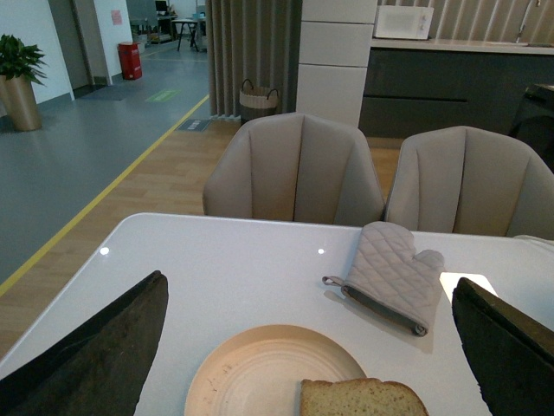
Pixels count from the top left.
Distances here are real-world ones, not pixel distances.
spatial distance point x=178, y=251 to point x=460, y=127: 76 centimeters
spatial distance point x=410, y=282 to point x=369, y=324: 11 centimeters
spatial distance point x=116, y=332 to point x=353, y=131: 87 centimeters
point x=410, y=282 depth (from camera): 57 centimeters
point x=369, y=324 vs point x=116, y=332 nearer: Point x=116, y=332
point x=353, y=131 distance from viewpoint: 88 centimeters
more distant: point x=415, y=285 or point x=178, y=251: Point x=178, y=251
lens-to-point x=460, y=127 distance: 89 centimeters
